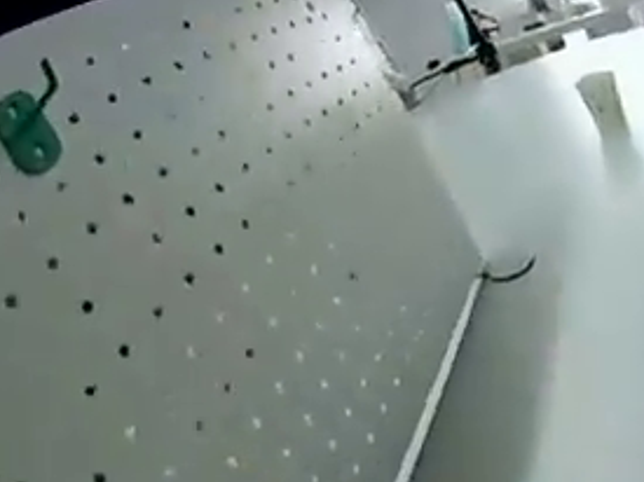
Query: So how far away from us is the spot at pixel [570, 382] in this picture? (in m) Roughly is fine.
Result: 0.30 meters
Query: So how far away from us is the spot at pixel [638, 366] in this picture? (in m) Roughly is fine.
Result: 0.27 meters
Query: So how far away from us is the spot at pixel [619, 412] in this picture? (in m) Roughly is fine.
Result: 0.25 meters
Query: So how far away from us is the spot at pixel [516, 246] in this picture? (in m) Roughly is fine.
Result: 0.51 meters
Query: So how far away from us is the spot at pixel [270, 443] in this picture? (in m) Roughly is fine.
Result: 0.24 meters
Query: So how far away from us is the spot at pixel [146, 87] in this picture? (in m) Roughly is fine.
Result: 0.25 meters
